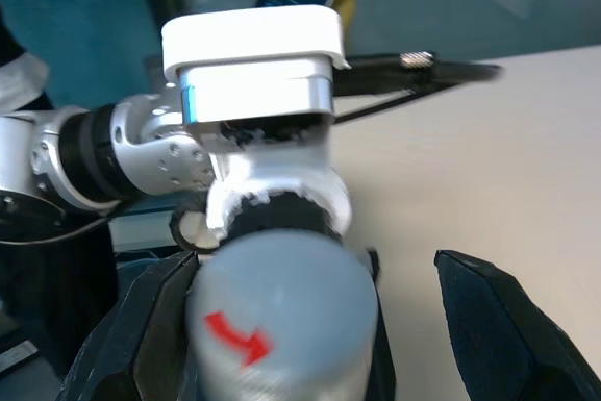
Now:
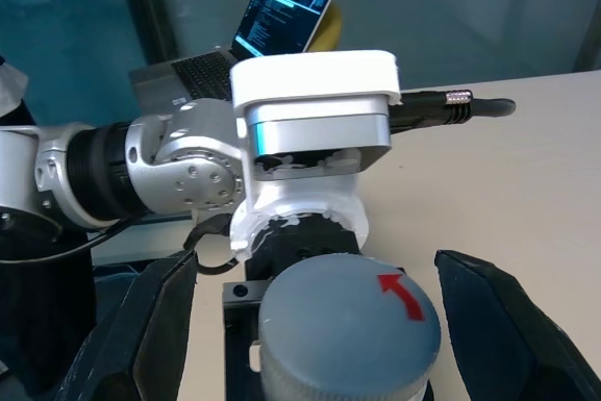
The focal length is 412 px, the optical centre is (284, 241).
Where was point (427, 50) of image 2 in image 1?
[449, 29]
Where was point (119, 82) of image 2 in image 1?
[138, 71]
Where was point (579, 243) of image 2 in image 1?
[593, 223]
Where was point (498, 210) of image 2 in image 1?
[509, 191]
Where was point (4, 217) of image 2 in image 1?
[7, 200]
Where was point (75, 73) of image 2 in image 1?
[96, 63]
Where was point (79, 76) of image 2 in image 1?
[100, 66]
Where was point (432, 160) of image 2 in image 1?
[444, 141]
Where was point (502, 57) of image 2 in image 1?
[530, 35]
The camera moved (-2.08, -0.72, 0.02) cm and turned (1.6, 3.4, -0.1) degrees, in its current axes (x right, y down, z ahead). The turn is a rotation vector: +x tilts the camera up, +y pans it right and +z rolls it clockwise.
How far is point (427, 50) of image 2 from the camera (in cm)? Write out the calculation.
In image 1: (449, 29)
Lens distortion: small
Without the rotation = (449, 29) rotated by (-1.6, -3.4, 0.1) degrees = (420, 48)
Shift in x = 420 − 427 = -7 px, too small to triangulate
Estimated depth ≈ 123.8 cm
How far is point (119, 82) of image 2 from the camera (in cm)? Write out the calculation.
In image 1: (138, 71)
Lens distortion: small
Without the rotation = (138, 71) rotated by (-1.6, -3.4, 0.1) degrees = (112, 80)
Shift in x = 112 − 119 = -7 px, too small to triangulate
Estimated depth ≈ 127.0 cm
